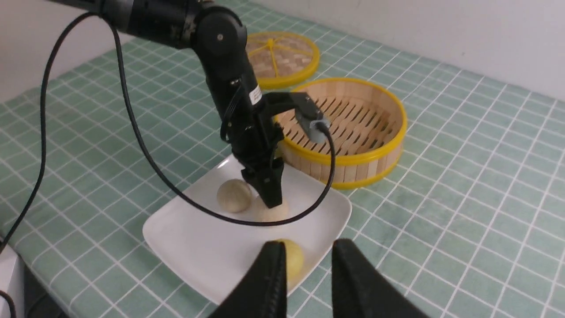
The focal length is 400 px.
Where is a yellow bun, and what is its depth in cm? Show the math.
Location: (294, 259)
Endpoints: (287, 239), (297, 275)
Size in the image = √((297 − 287)² + (275 − 239)²) = 37 px
Actual size ≈ 4.9 cm
Depth = focal length × actual size / size in the image = 400 × 4.9 / 37 = 53.0 cm
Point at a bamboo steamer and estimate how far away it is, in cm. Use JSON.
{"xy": [353, 170], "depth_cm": 61.9}
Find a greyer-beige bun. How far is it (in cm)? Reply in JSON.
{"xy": [234, 194], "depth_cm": 59.0}
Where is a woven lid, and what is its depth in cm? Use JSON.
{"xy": [278, 57], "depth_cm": 92.1}
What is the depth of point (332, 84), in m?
0.764
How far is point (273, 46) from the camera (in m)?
0.945
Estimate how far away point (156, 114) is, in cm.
84.0
